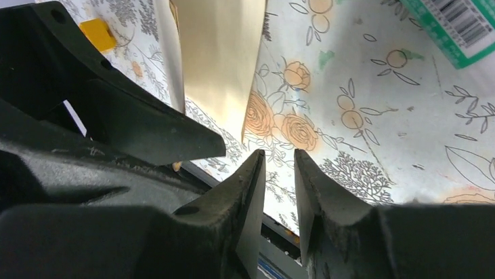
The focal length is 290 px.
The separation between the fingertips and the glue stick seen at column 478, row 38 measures 10 cm.
